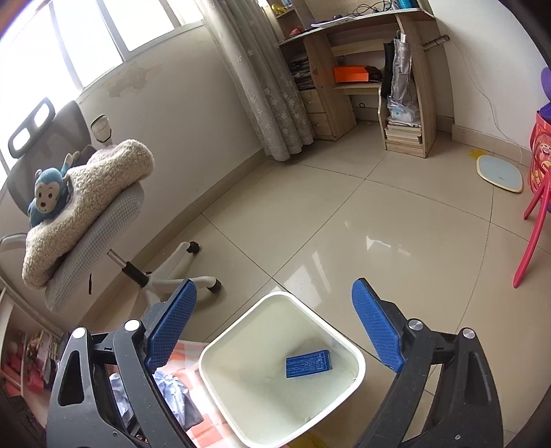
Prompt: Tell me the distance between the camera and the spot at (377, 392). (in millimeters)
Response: about 350 millimeters

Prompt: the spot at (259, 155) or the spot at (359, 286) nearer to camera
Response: the spot at (359, 286)

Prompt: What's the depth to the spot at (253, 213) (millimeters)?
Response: about 1046 millimeters

